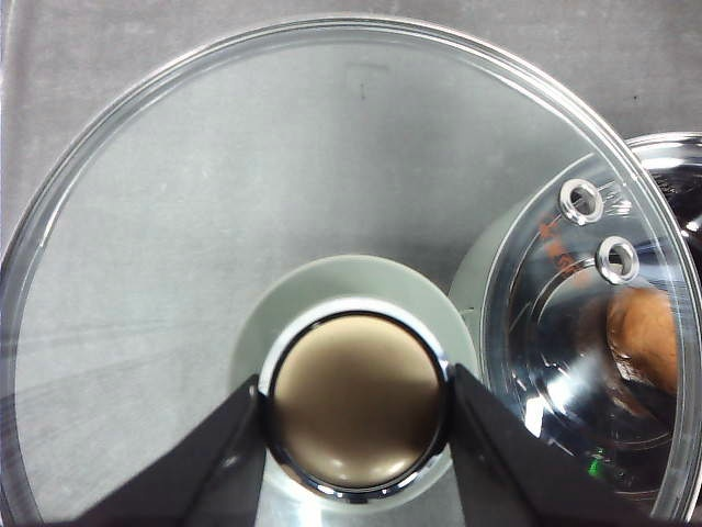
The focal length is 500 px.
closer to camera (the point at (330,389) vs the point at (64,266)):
the point at (330,389)
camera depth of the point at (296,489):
12 centimeters
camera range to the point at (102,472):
39 centimeters
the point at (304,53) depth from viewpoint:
46 centimeters
